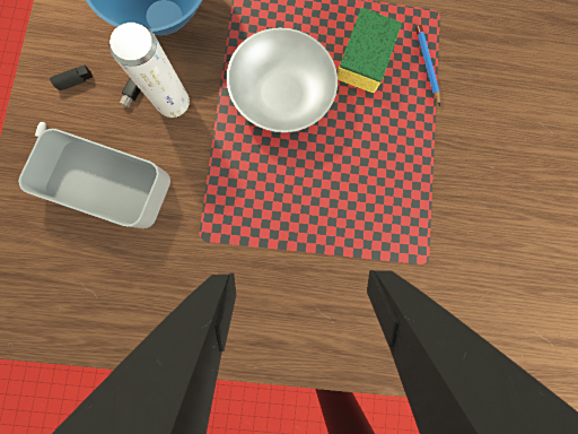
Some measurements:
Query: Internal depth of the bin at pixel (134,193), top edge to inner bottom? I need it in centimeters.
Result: 4.3 centimetres
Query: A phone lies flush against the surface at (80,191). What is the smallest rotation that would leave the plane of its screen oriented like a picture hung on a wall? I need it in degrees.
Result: 90°
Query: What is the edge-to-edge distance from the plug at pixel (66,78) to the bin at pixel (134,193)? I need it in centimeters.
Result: 8.2 centimetres
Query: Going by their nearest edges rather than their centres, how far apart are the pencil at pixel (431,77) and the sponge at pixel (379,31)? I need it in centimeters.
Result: 4.4 centimetres
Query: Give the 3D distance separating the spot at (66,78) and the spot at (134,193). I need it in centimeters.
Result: 20.3 centimetres
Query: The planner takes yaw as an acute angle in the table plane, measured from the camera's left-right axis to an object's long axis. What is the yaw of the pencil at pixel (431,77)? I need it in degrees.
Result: 79°
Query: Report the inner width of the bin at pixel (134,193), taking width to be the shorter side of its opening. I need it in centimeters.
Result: 9.1 centimetres
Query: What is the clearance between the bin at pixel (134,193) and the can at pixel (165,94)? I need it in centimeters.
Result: 8.2 centimetres
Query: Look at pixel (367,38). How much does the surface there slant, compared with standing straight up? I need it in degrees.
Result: 90°
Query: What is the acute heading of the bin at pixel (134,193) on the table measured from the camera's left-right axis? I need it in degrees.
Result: 19°
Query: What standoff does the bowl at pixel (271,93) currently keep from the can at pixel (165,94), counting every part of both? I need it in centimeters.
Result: 6.6 centimetres
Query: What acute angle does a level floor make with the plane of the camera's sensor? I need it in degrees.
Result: 7°
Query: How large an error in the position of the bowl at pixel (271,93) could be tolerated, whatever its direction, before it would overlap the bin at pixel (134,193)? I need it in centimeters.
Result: 14.1 centimetres
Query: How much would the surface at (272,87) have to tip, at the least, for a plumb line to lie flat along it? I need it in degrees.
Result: 90°
